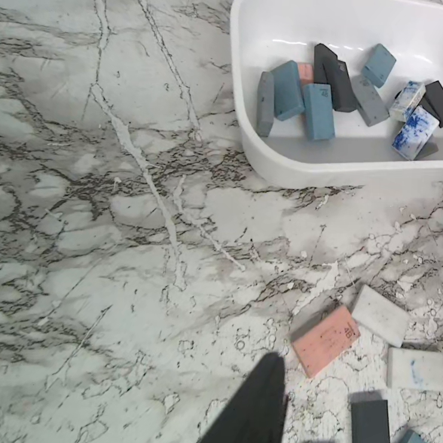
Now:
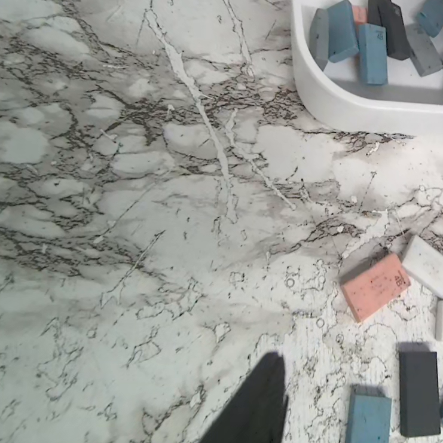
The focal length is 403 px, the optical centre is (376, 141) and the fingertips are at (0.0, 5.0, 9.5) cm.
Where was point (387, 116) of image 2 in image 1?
[330, 175]
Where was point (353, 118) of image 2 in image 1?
[298, 179]
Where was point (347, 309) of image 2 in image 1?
[298, 366]
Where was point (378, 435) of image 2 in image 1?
out of view
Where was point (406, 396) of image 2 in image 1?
out of view
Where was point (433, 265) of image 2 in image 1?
[382, 313]
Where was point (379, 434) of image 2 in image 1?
out of view
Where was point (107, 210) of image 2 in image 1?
[52, 290]
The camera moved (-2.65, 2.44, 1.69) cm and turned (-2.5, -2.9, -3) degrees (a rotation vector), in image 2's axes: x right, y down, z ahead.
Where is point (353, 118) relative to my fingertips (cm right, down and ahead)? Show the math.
Same point in image 1: (298, 179)
Lens distortion: small, but non-square pixels can throw off triangulation
Depth by eye ≈ 27.0 cm
Right of the camera = (x - centre x) * depth / focal length = (353 - 376) * 27.0 / 403 = -1.5 cm
Down from the camera = (y - centre y) * depth / focal length = (118 - 141) * 27.0 / 403 = -1.5 cm
Offset = (right, down, depth) - fingertips = (-1.5, -1.5, 27.0) - (0.0, 5.0, 9.5) = (-1.5, -6.5, 17.5) cm
Between the fingers? no
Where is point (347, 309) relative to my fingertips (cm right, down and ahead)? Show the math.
Same point in image 1: (298, 366)
Lens distortion: small
Corrected for the turn = (298, 366) rotated by (2.5, 2.9, 3) degrees = (310, 338)
Parallax in x = 310 - 347 = -37 px
Pixels from centre = 310 - 376 = -66 px
Depth = (focal length * move right - pixels from centre * move ahead) / parallax = (403 * (-2.65) - (-66) * 1.69) / (-37) = (-1067.95 - (-111.54)) / (-37) = -956.41 / (-37) = 25.8 cm
Right of the camera ≈ -1.9 cm
Down from the camera ≈ 10.2 cm
Offset = (right, down, depth) - fingertips = (-1.9, 10.2, 25.8) - (0.0, 5.0, 9.5) = (-1.9, 5.2, 16.3) cm
Between the fingers? no
